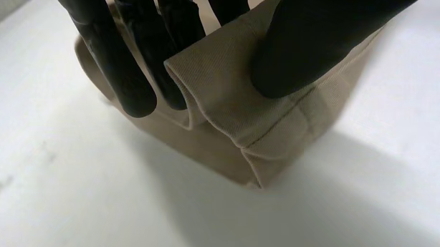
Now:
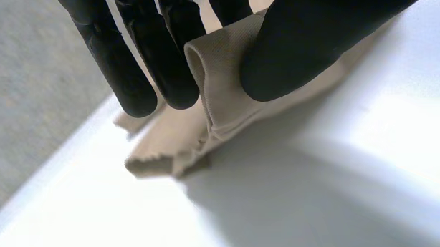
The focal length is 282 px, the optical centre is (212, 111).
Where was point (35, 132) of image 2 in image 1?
out of view
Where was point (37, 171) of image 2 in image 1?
out of view
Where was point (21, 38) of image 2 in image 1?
out of view
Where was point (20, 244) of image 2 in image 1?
out of view
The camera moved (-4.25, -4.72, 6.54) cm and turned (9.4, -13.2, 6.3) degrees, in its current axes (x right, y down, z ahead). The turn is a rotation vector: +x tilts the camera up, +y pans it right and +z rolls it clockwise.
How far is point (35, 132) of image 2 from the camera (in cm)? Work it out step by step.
Same point in image 1: out of view, so can't triangulate
Depth by eye ~ 62.2 cm
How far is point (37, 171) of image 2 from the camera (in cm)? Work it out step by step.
Same point in image 1: out of view, so can't triangulate
Depth by eye ~ 63.3 cm
